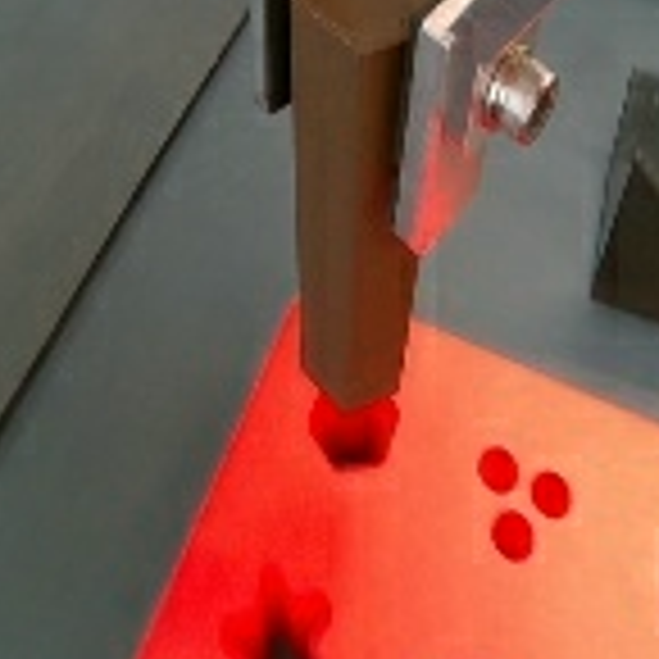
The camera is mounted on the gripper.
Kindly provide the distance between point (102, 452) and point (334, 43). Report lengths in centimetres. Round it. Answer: 25 centimetres
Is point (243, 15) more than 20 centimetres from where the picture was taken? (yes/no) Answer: Yes
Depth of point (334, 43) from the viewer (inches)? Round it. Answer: 5 inches
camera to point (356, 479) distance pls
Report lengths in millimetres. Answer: 271 millimetres
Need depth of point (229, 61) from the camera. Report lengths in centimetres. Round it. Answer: 46 centimetres
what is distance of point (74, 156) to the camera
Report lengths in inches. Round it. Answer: 15 inches
